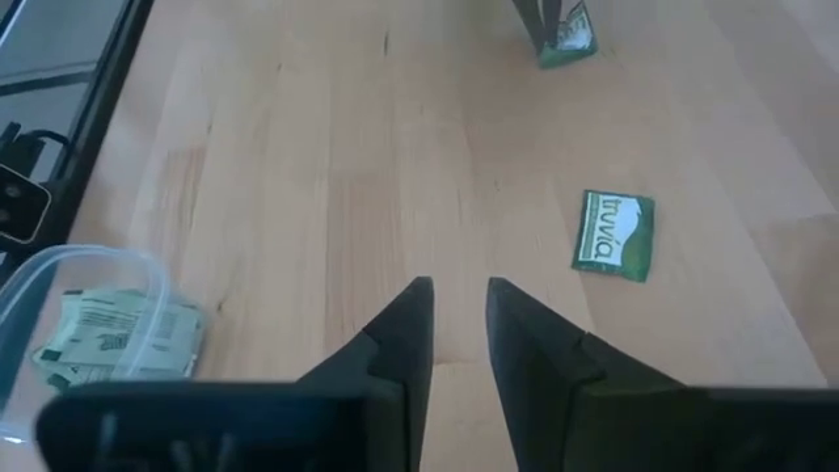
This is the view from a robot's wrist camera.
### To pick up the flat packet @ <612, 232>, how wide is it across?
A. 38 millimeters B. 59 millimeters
A.

